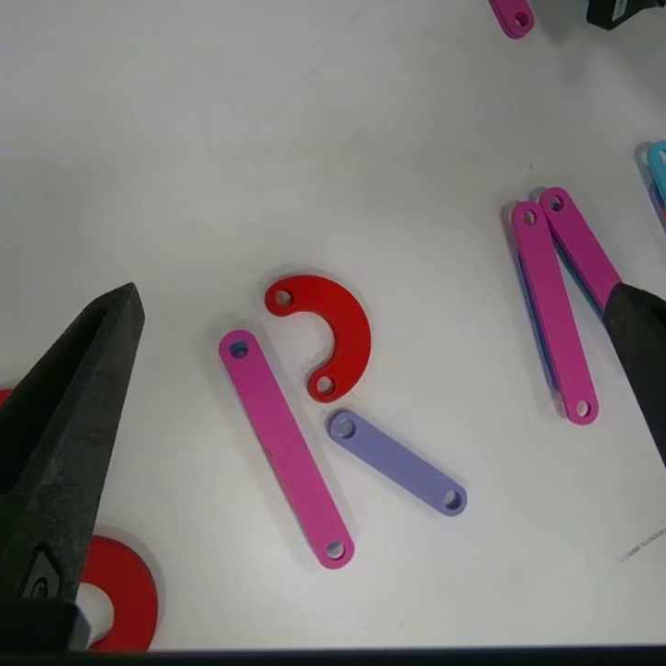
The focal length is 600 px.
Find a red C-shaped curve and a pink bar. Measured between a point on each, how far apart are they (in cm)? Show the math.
Red C-shaped curve: pixel (314, 294), depth ≈ 31.4 cm
Pink bar: pixel (274, 424), depth ≈ 29.9 cm
Difference across the image ≈ 6.8 cm
Depth difference = 31.4 - 29.9 = 1.5 cm
Total distance = √(difference across the image² + depth difference²) = √(6.8² + 1.5²) = 7.0 cm
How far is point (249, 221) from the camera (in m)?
0.314
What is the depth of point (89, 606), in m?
0.283
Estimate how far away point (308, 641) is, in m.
0.304
